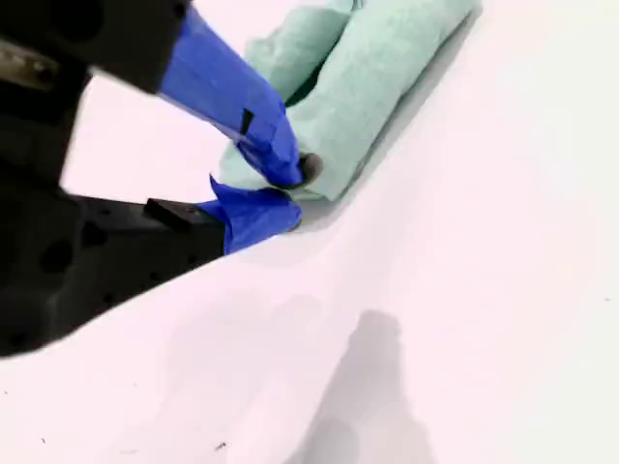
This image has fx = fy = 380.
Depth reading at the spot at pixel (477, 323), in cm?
Around 11.0 centimeters.

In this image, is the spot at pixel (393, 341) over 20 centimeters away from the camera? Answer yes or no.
No.

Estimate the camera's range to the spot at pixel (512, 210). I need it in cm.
Around 12.8 centimeters.

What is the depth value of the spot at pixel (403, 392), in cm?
Around 10.9 centimeters.

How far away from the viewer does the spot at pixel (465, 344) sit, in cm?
Around 10.8 centimeters.

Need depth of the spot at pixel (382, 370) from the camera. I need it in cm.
Around 11.7 centimeters.

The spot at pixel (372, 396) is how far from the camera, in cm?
Around 11.4 centimeters.

